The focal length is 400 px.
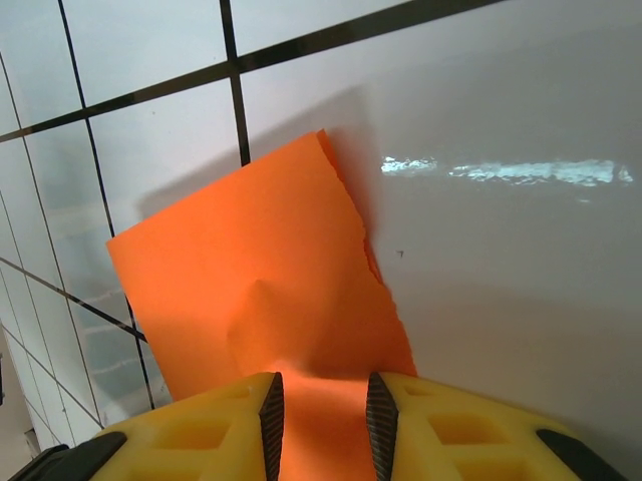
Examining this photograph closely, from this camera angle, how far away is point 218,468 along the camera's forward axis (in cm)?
5.5

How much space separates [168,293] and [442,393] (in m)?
0.09

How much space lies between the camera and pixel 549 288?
0.06 meters

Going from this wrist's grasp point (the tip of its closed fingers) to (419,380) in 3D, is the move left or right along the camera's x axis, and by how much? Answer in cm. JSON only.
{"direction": "right", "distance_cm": 1.8}

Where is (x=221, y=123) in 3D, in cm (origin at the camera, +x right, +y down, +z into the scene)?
(-2.7, -3.3, 10.6)

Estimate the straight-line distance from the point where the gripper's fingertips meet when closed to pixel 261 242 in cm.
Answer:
4.0

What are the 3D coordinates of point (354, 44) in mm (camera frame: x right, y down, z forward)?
(6, -38, 74)

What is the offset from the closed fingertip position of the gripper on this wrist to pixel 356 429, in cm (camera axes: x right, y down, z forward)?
(0.7, 1.1, 0.4)

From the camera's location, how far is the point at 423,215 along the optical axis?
0.243 feet

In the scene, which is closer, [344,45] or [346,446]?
[344,45]

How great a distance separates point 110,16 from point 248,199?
0.09 metres

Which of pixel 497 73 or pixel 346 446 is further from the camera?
pixel 346 446

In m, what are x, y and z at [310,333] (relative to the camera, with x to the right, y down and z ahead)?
(-0.002, 0.022, 0.097)

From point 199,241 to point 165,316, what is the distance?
0.03 m

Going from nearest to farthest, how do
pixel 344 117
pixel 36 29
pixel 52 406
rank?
pixel 344 117
pixel 36 29
pixel 52 406

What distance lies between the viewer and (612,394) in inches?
2.39

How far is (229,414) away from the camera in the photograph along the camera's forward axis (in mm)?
70

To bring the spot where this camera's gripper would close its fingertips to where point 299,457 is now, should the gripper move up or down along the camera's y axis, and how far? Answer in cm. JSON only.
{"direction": "down", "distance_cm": 2.5}

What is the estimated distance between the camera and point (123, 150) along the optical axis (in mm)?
148

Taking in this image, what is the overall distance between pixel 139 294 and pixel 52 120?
0.377 feet

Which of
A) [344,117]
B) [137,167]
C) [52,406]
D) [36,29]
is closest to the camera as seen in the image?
[344,117]

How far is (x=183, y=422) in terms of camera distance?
69 millimetres

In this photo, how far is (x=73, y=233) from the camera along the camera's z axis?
0.694 ft

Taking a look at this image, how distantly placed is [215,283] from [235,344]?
0.02 meters

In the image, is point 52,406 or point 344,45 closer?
point 344,45

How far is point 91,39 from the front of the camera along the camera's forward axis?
0.14 metres

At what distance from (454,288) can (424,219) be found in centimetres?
1.4
